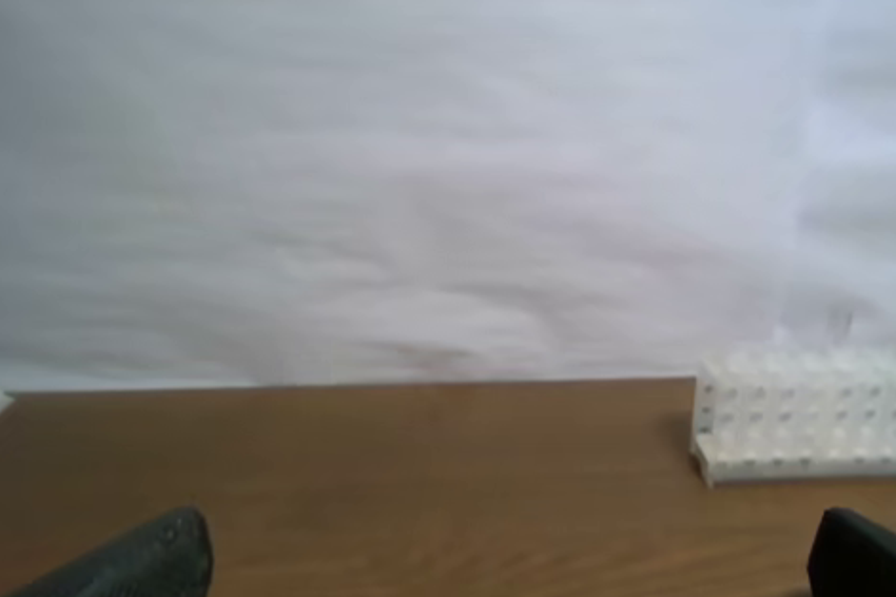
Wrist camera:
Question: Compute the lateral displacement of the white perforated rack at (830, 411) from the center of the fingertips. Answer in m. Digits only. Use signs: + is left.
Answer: -0.239

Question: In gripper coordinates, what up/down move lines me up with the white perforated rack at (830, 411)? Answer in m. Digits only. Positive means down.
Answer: 0.197

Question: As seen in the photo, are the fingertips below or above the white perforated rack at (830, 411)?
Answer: below

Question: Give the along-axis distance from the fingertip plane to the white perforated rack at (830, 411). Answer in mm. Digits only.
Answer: 326

